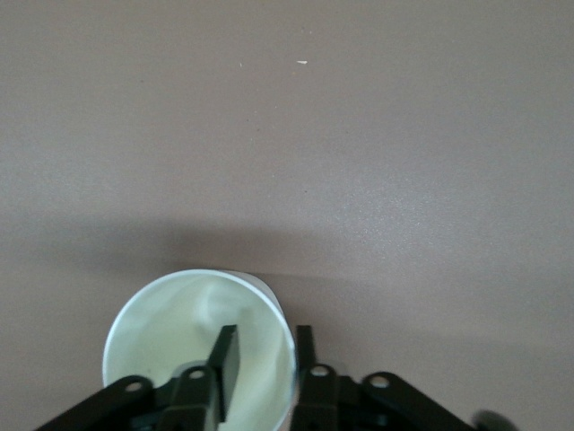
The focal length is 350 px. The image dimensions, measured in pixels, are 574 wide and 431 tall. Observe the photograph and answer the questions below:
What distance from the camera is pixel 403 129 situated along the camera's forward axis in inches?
8.50

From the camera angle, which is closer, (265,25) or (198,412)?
(198,412)

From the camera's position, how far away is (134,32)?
0.224m

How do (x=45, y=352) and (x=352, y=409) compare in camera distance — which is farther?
(x=45, y=352)

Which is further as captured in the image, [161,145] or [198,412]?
[161,145]

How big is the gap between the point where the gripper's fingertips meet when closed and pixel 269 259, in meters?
0.060

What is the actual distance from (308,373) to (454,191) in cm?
15.2

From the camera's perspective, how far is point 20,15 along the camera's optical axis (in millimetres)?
226

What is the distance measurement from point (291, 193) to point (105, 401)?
0.145 metres

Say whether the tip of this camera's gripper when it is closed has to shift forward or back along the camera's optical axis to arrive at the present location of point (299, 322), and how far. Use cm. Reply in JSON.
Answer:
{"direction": "forward", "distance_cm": 4.8}

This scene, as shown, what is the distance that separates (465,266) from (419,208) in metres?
0.045

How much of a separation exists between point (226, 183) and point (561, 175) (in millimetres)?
207

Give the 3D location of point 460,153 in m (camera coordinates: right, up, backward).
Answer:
(0.106, 0.039, -0.214)

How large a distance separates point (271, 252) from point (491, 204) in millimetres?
138

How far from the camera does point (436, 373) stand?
0.682ft

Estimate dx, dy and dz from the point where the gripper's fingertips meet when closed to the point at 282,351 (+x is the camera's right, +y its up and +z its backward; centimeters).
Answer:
(0.8, -0.9, -1.4)

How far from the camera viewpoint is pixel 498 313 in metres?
0.209

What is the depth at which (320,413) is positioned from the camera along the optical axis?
8.9 cm

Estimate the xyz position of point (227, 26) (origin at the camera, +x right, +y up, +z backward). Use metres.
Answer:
(-0.040, 0.123, -0.222)

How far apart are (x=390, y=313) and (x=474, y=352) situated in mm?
56

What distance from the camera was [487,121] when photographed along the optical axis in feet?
0.704

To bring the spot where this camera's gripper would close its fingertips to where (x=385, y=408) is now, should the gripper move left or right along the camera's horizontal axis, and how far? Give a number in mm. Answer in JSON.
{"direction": "right", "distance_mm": 38}

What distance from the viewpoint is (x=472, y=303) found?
209 millimetres

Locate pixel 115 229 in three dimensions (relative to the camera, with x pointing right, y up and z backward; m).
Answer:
(-0.110, -0.008, -0.218)

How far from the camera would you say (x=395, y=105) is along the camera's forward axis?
0.217m
